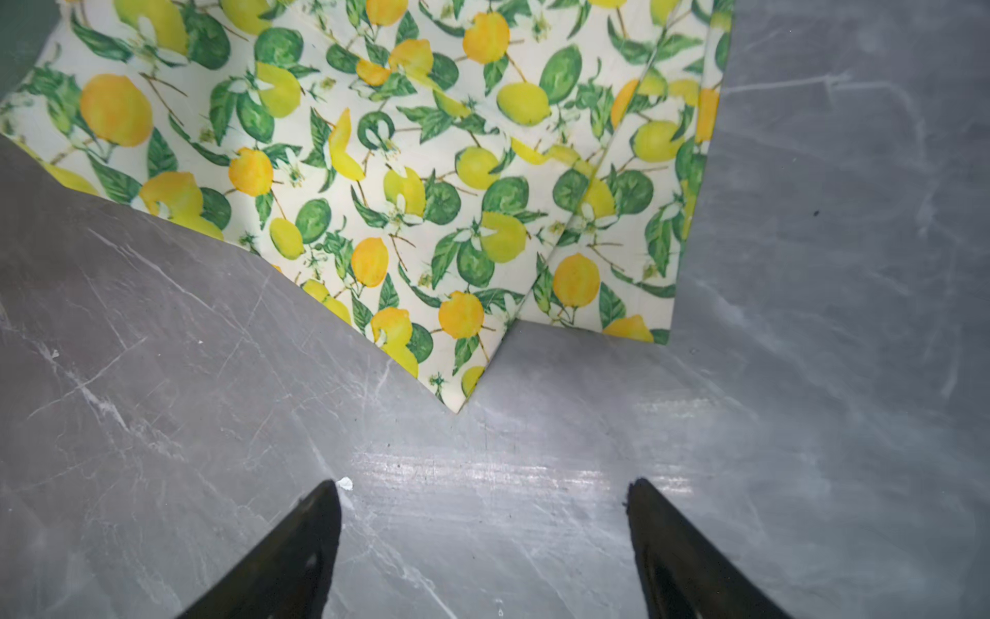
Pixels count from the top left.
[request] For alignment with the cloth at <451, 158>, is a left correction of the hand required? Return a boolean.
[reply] True
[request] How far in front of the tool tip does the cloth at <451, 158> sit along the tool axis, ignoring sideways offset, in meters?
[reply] Roughly 0.120 m ahead of the tips.
